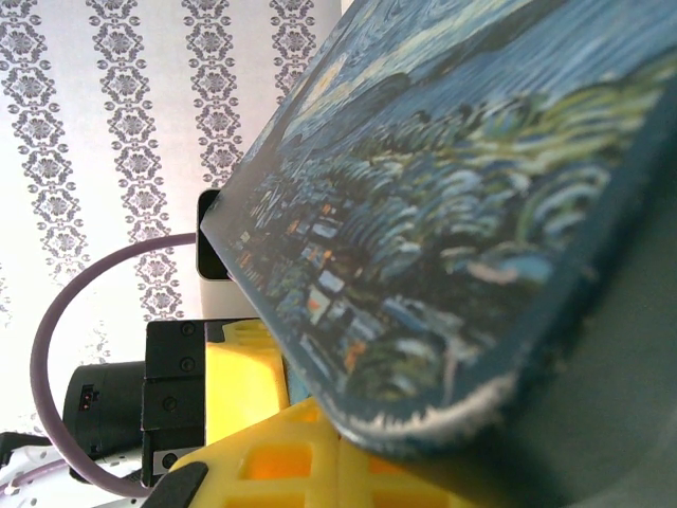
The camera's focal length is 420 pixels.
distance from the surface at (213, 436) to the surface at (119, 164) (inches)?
26.3 inches
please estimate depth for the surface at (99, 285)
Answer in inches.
28.2 inches
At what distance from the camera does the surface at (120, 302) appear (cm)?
72.9 centimeters
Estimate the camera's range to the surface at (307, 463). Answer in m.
0.069 meters
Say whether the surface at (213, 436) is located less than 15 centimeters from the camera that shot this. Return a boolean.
True
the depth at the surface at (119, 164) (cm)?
67.1 centimeters
